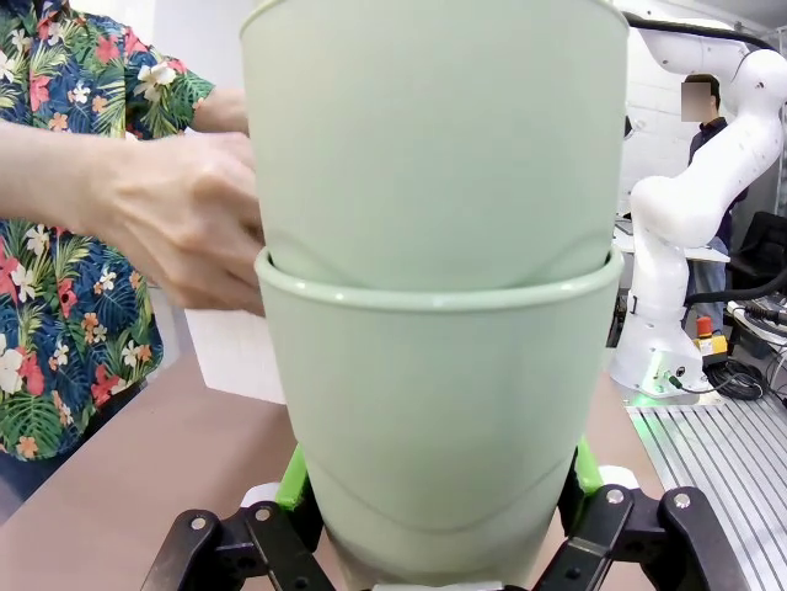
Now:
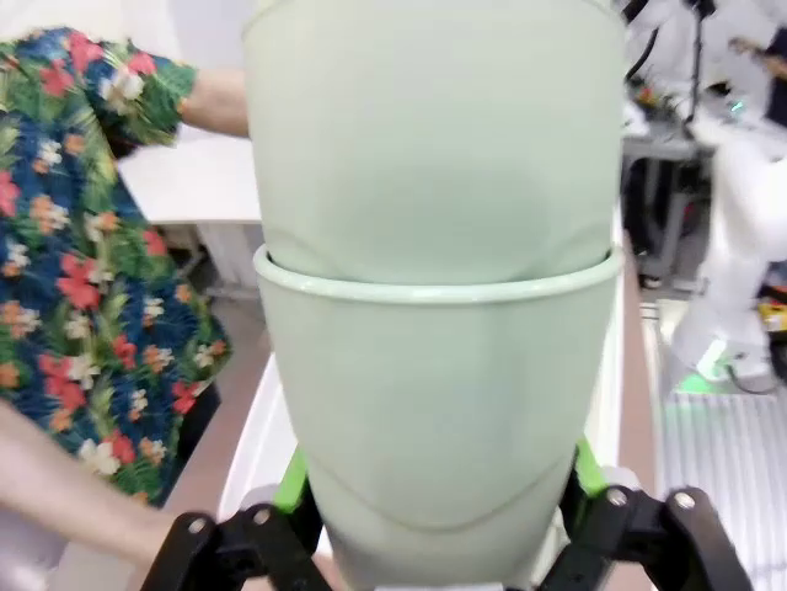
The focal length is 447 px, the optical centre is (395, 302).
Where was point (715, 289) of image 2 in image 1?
[645, 303]
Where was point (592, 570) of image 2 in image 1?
on the gripper
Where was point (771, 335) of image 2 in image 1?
[706, 361]
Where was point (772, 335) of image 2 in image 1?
[707, 361]
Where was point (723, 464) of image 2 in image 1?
[688, 457]
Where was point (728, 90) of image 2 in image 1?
hidden
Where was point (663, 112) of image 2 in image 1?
hidden
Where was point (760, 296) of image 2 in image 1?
[688, 329]
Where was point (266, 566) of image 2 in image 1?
on the gripper
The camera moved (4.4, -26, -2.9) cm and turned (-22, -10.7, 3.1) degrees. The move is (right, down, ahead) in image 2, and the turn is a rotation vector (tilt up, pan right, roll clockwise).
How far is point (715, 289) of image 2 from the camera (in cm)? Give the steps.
Match in image 1: (645, 303)
Lens distortion: too large to triangulate
Estimated depth ≈ 59.8 cm
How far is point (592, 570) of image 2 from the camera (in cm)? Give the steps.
Match in image 1: it moves with the camera, so can't triangulate
Estimated depth ≈ 7.1 cm
